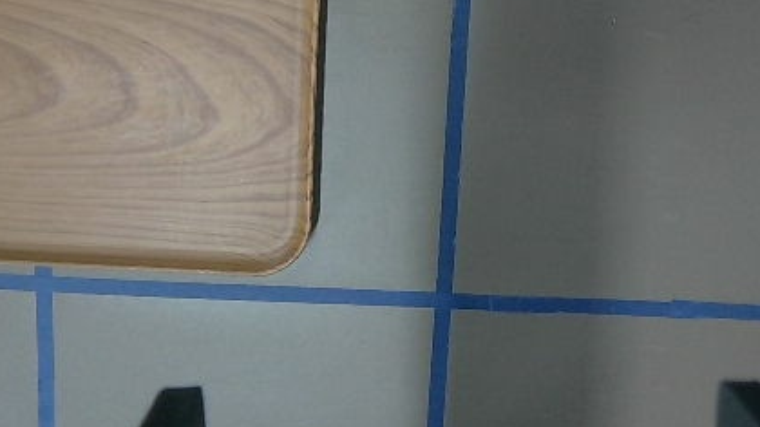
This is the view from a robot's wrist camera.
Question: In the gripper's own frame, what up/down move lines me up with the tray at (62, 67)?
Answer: Move the gripper 4.1 centimetres up.

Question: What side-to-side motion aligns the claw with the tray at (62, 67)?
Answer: Something like 20.6 centimetres left.

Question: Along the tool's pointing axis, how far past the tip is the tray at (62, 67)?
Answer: It's 33.4 centimetres.

